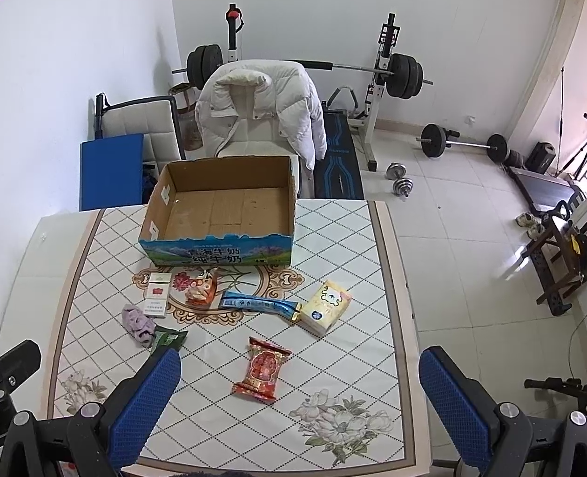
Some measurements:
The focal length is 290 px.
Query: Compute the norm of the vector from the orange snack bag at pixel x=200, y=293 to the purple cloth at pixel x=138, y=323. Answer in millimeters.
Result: 153
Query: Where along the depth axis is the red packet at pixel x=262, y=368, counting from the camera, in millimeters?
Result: 485
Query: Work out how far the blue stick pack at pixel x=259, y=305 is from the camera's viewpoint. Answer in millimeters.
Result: 565
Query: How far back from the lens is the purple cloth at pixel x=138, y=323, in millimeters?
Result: 513
